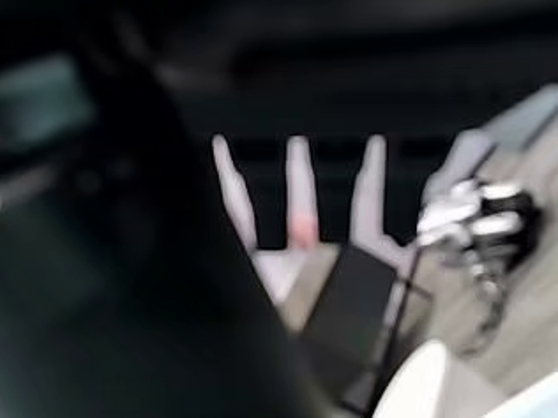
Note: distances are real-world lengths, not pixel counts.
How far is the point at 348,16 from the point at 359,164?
0.040m

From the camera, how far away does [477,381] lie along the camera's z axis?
3.406 ft

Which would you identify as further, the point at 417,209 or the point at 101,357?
the point at 417,209

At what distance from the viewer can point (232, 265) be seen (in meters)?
0.078

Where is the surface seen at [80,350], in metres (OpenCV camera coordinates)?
(-0.025, 0.018, 0.070)

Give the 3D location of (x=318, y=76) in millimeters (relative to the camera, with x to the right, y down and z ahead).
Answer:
(5, -15, 62)

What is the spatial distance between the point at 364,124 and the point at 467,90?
14 mm

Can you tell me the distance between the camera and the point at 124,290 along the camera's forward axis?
71mm

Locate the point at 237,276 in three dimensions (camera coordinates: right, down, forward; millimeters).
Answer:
(-6, 10, 78)

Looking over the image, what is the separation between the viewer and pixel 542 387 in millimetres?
397

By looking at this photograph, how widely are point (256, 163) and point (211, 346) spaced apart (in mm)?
31

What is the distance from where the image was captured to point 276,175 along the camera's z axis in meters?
0.092

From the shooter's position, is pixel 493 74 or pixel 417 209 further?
pixel 417 209

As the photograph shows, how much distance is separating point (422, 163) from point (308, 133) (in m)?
0.027

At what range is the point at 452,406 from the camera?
3.179ft

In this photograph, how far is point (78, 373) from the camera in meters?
0.070

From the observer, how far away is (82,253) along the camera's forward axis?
0.224 ft

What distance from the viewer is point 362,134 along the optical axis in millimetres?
75

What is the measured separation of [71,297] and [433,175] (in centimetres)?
6.4

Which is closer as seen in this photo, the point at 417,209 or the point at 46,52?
the point at 46,52

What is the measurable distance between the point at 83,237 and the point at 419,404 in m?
1.081
